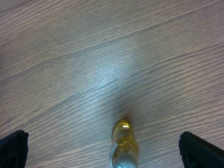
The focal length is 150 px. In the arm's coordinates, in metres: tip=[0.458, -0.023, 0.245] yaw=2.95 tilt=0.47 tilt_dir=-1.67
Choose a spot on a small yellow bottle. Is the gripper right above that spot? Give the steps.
Small yellow bottle: at (123, 144)
Spot straight below the gripper: (112, 103)
Error right in the image: about 0.018 m
Error up in the image: about -0.045 m
Image right, in the arm's axes = (cos(yaw), sin(yaw)) = (cos(2.95), sin(2.95)) = (-0.982, 0.190)
Image up, in the arm's axes = (-sin(yaw), cos(yaw)) = (-0.190, -0.982)
Move = error right * image right + error up * image up = 0.018 * (-0.982, 0.190) + (-0.045) * (-0.190, -0.982) = (-0.009, 0.048) m
New position = tip + move = (0.458, -0.023) + (-0.009, 0.048) = (0.449, 0.025) m
Distance to move = sqrt((-0.009)^2 + 0.048^2) = 0.049 m
Lined up (within 0.02 m)? 0.049 >= 0.02, so no
